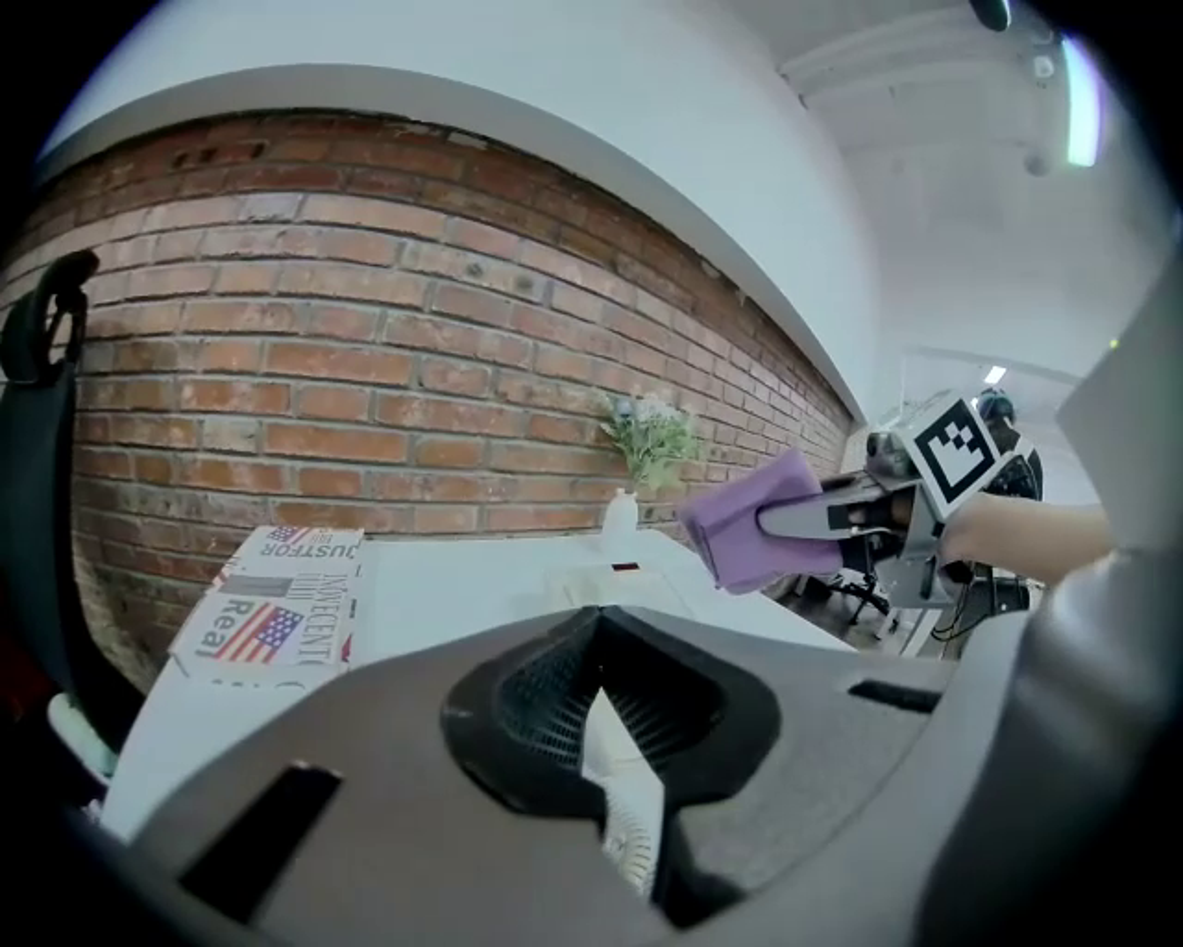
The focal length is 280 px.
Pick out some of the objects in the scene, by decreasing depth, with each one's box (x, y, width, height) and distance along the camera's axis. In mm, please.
1. white flower vase: [601, 488, 37, 71]; 502 mm
2. green flower bouquet: [601, 394, 100, 94]; 496 mm

